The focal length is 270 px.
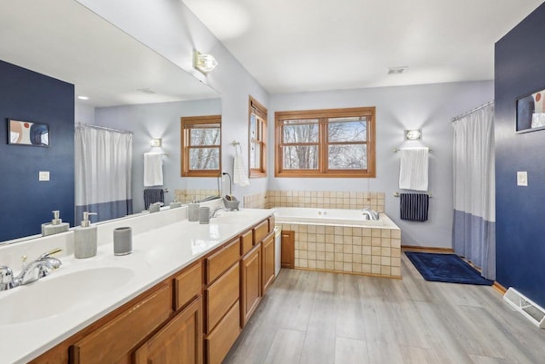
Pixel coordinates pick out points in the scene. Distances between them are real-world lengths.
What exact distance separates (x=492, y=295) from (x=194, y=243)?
2.96 m

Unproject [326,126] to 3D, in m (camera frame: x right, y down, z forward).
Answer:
(0.92, -0.94, 4.51)

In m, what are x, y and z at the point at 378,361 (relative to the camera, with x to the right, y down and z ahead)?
(0.68, 1.16, 1.74)

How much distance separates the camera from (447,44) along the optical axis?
111 inches

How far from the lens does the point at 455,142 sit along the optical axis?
3900 mm

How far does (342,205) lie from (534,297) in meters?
2.47

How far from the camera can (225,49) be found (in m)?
2.90

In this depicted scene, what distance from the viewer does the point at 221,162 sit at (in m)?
2.71

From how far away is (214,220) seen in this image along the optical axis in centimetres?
230

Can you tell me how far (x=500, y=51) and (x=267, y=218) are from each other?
2942 mm

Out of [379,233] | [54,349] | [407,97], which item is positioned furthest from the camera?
[407,97]

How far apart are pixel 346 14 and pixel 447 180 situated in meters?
3.02

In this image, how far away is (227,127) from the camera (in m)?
2.86

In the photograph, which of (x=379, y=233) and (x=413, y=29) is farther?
(x=379, y=233)

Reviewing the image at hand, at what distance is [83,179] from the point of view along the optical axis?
1372mm

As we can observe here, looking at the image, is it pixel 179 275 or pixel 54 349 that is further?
pixel 179 275

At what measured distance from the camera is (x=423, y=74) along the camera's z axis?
3705 millimetres

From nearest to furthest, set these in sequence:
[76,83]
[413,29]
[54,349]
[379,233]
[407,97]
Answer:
1. [54,349]
2. [76,83]
3. [413,29]
4. [379,233]
5. [407,97]

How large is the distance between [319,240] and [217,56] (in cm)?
238

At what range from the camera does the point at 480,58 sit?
10.4 feet

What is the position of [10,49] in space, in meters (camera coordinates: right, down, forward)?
(-1.03, -0.52, 1.04)

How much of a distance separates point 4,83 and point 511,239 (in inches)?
148

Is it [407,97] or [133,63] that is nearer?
[133,63]
